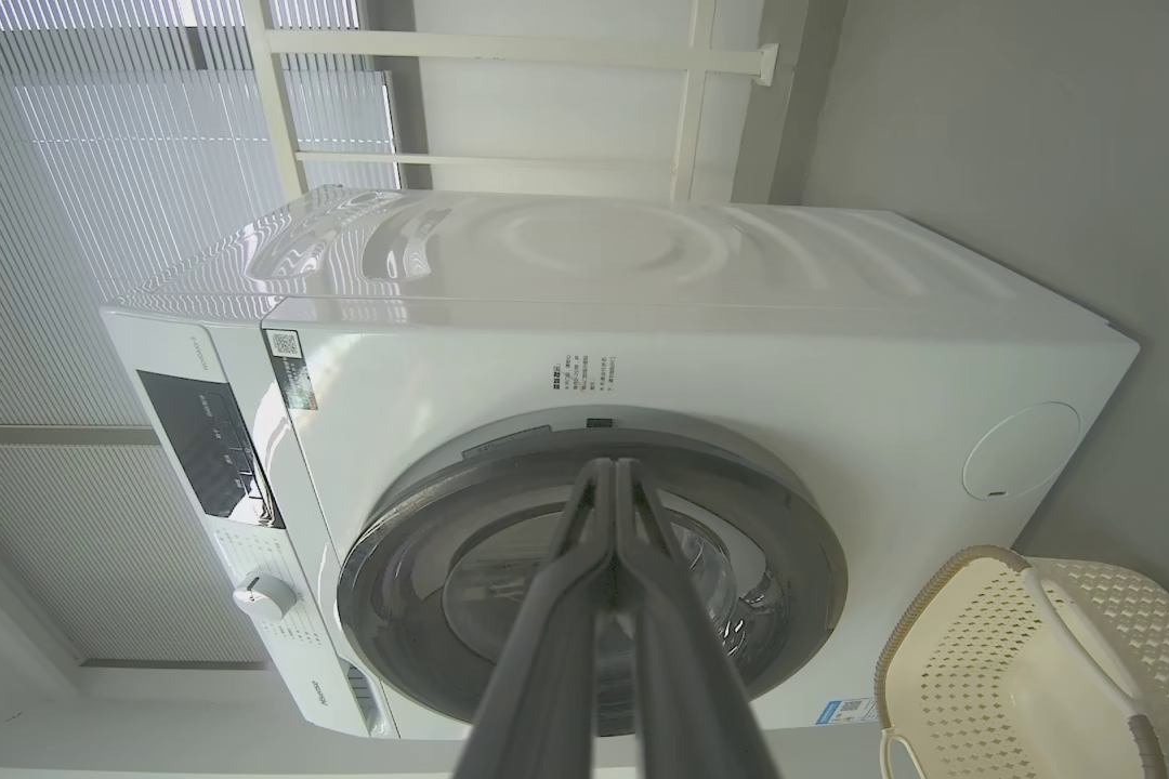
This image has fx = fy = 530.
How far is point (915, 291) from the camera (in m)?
0.462
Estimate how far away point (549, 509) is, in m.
0.431
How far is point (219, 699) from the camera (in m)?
1.588
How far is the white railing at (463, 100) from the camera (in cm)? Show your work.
True span: about 80.9 cm
Opposite edges: (261, 100), (703, 100)
Span in the image = 703 - 261 = 442 px
Distance = focal length * true span / span in the image = 530 * 80.9 / 442 = 97.0 cm
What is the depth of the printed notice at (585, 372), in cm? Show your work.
True span: about 4.7 cm
Opposite edges: (552, 372), (616, 372)
Span in the image = 616 - 552 = 64 px
Distance = focal length * true span / span in the image = 530 * 4.7 / 64 = 38.9 cm
